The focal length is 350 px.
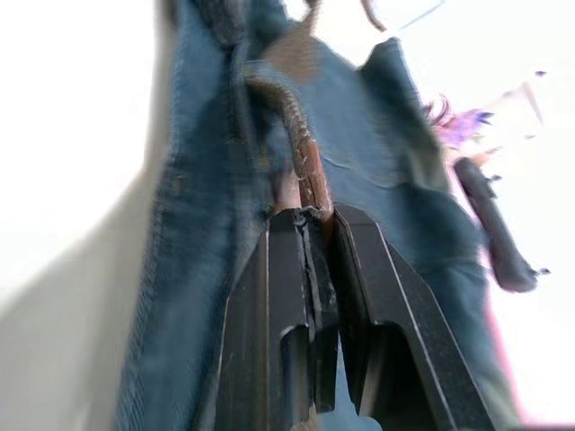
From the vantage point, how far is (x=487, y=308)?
11.05 inches

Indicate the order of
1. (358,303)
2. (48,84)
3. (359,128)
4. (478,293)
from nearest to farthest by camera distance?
1. (358,303)
2. (48,84)
3. (478,293)
4. (359,128)

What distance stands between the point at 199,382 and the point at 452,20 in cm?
84.1

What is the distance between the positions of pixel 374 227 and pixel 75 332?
0.097 metres

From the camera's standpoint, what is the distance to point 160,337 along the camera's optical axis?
0.392ft

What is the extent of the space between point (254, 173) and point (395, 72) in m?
0.294

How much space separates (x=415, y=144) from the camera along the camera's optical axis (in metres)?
0.377

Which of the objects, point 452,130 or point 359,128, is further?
point 452,130

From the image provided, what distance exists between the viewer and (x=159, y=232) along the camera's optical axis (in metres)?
0.136

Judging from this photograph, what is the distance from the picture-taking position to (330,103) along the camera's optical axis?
327 millimetres

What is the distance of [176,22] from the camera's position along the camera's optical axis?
7.99 inches

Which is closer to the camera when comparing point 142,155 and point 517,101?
point 142,155

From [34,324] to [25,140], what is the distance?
60 mm

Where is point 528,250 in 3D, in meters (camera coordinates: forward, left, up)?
(0.526, -0.365, -0.057)

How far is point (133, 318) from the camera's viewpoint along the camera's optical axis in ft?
0.403

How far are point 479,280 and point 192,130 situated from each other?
0.837 feet

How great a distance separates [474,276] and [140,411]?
0.271 metres

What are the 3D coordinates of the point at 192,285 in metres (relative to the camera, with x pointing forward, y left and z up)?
(0.134, 0.035, -0.027)

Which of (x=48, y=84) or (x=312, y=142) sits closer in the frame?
(x=312, y=142)

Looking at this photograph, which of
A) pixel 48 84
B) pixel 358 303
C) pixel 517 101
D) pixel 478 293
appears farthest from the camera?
pixel 517 101

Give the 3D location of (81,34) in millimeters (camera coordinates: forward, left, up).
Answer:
(151, 88, 76)

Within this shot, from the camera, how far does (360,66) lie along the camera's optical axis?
1.391 feet

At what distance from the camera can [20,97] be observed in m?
0.122
